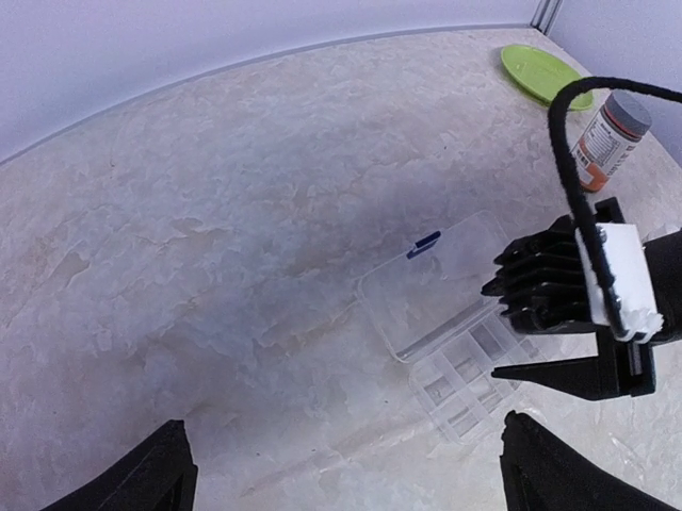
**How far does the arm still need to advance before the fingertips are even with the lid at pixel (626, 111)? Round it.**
Approximately 23 cm.

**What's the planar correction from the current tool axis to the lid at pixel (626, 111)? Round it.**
The in-plane displacement from the gripper axis to the lid at pixel (626, 111) amounts to 26 cm to the right and 9 cm up.

